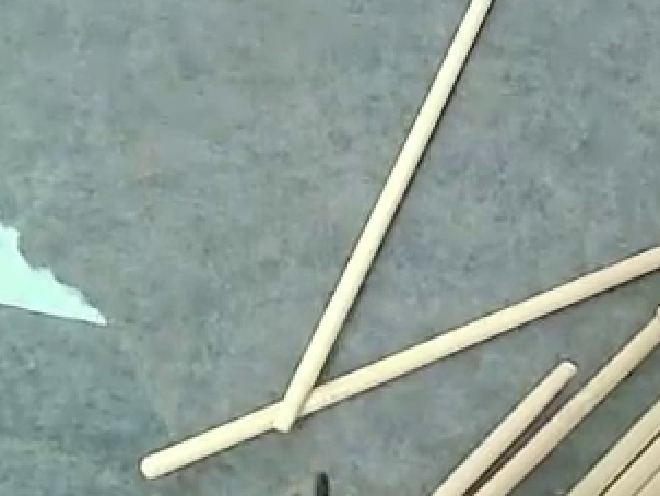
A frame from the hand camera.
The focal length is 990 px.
What distance is the surface at 606,12 from the camera at? -> 25.2 cm
What's the straight distance from the surface at 138,267 over to the surface at 379,110? -> 6.8 cm
Looking at this photo, what's the depth of the surface at 217,464? -> 21.6 cm
Between the surface at 250,455 and the surface at 27,173, how far is it? -> 8.1 cm
